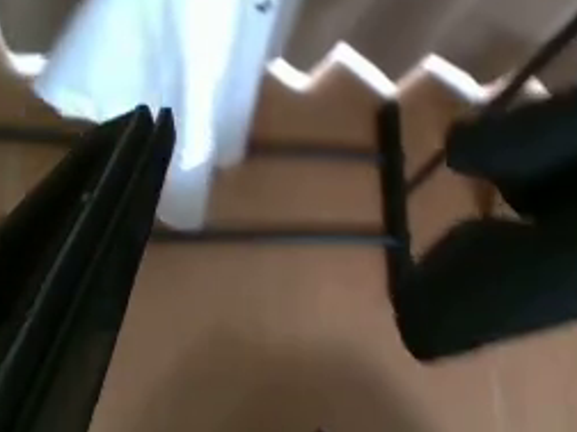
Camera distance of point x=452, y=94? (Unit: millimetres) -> 1562
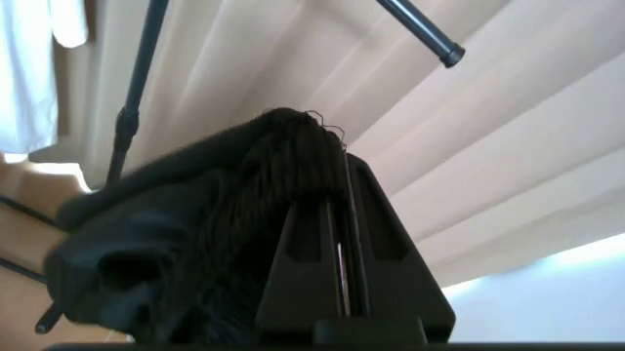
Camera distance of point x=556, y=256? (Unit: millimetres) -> 857
